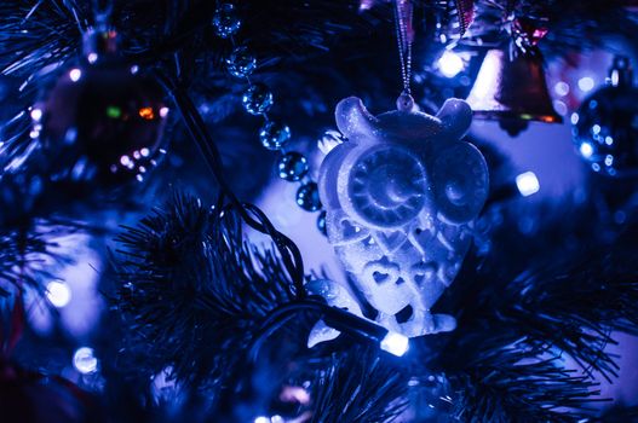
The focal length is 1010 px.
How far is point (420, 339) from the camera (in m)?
0.503
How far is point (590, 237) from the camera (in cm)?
51.2
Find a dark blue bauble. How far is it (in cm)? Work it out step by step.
Position in the image: (102, 123)
Opposite edges: (39, 138), (167, 108)
Apparent span = √((167 − 39)² + (138 − 108)²) = 131 px
Physical span ≈ 5.3 cm
Depth = focal length × physical span / apparent span = 1010 × 5.3 / 131 = 40.9 cm
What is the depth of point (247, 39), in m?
0.485
